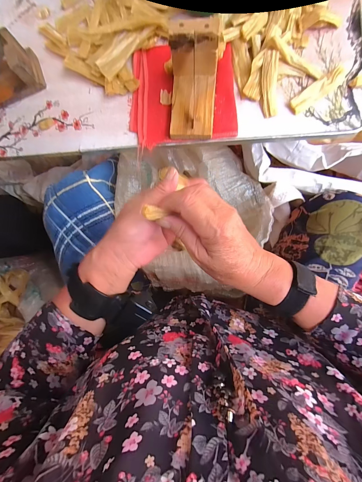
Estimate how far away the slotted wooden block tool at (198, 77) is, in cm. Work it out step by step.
Opposite edges: (194, 18), (194, 139)
Real span across the line of sight ≈ 16.2 cm
Span in pixels = 139 - 18 = 121 px
Focal length ≈ 230 px
Distance from the camera = focal length * real span / span in pixels = 230 * 16.2 / 121 = 30.8 cm
